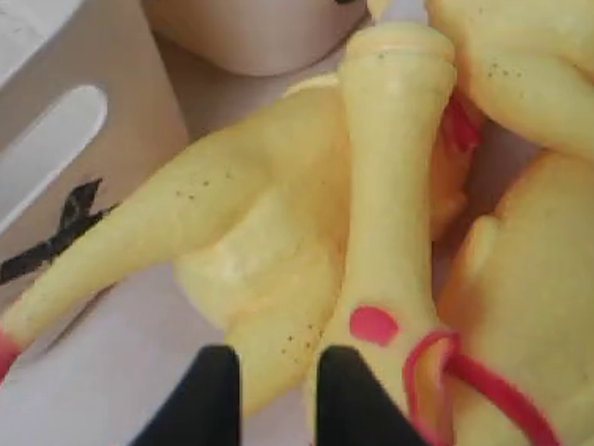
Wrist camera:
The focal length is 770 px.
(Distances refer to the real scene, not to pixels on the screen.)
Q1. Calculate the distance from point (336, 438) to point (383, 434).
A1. 0.7cm

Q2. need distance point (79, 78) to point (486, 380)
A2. 16.1cm

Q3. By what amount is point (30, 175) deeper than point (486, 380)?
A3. 13.1cm

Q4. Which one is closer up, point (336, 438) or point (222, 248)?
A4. Point (336, 438)

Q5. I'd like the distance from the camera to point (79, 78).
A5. 24.6cm

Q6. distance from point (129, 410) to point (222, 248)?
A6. 9.8cm

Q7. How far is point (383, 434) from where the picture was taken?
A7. 9.1cm

